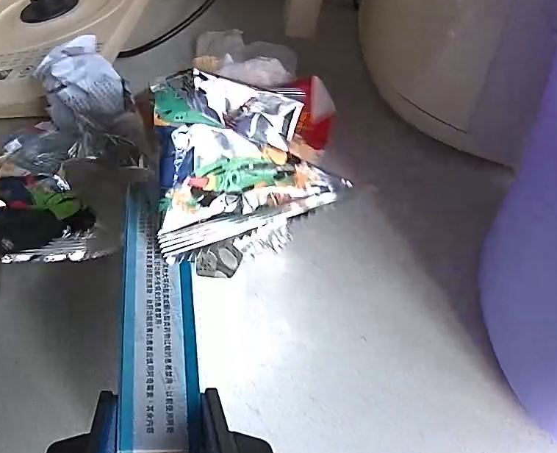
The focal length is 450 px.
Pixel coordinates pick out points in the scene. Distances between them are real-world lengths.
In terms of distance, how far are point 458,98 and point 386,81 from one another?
56 mm

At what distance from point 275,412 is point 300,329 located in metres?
0.04

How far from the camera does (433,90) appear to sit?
0.26m

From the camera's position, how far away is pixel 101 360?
18.9cm

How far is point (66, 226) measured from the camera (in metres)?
0.20

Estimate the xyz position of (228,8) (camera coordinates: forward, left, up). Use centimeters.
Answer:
(38.9, 3.5, 20.5)

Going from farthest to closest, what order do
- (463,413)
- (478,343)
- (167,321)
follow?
(478,343) → (463,413) → (167,321)

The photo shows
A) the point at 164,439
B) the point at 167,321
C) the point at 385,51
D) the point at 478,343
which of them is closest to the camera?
the point at 164,439

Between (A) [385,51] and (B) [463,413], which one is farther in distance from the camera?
(A) [385,51]

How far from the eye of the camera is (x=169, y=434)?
10.2 cm

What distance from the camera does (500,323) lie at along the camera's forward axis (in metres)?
0.19

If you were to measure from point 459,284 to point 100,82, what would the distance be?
221 mm

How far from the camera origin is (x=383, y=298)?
0.22m

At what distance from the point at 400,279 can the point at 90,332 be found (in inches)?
6.23

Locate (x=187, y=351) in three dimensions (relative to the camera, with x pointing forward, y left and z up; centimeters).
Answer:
(12.0, 2.5, -3.4)

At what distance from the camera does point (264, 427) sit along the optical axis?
180 mm

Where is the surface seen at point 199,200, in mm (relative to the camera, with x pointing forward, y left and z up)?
(148, 26, 9)

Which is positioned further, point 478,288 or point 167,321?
point 478,288

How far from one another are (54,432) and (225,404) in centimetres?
7.9

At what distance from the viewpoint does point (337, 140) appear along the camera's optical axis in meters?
0.29

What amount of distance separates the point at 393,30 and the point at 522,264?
165 mm

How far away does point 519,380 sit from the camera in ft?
0.60

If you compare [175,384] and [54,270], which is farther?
[54,270]
